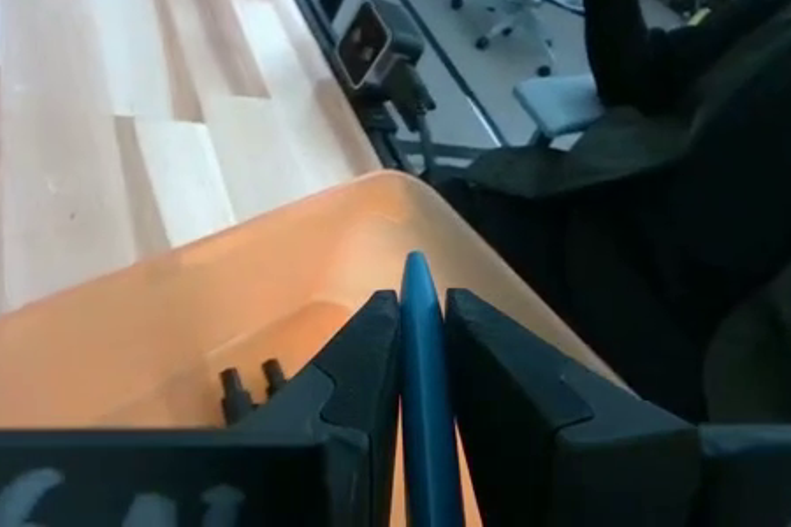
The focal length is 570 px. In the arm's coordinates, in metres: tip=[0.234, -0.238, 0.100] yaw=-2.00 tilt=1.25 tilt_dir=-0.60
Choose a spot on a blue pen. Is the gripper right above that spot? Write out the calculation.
Blue pen: at (417, 317)
Going straight down, the gripper lands at: (418, 315)
Error right in the image ≈ -0.006 m
Error up in the image ≈ -0.007 m
Image right, in the arm's axes = (cos(yaw), sin(yaw)) = (cos(-2.00), sin(-2.00)) = (-0.416, -0.909)
Image up, in the arm's axes = (-sin(yaw), cos(yaw)) = (0.909, -0.416)
Move = error right × image right + error up × image up = -0.006 × (-0.416, -0.909) + (-0.007) × (0.909, -0.416) = (-0.004, 0.008) m
Target = tip + move = (0.234, -0.238) + (-0.004, 0.008) = (0.230, -0.230) m
Distance to move = √((-0.004)² + 0.008²) = 0.009 m
Lined up (within 0.02 m)? 0.009 < 0.02, so yes
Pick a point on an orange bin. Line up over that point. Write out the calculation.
Orange bin: at (150, 332)
Going straight down, the gripper lands at: (418, 315)
Error right in the image ≈ -0.043 m
Error up in the image ≈ 0.037 m (measured in the arm's xy plane; from this camera angle, the point appears below the landing spot)
Image right, in the arm's axes = (cos(yaw), sin(yaw)) = (cos(-2.00), sin(-2.00)) = (-0.416, -0.909)
Image up, in the arm's axes = (-sin(yaw), cos(yaw)) = (0.909, -0.416)
Move = error right × image right + error up × image up = -0.043 × (-0.416, -0.909) + 0.037 × (0.909, -0.416) = (0.052, 0.024) m
Target = tip + move = (0.234, -0.238) + (0.052, 0.024) = (0.286, -0.214) m
Distance to move = √(0.052² + 0.024²) = 0.057 m
Lined up to begin with (within 0.02 m)? 0.057 ≥ 0.02, so no
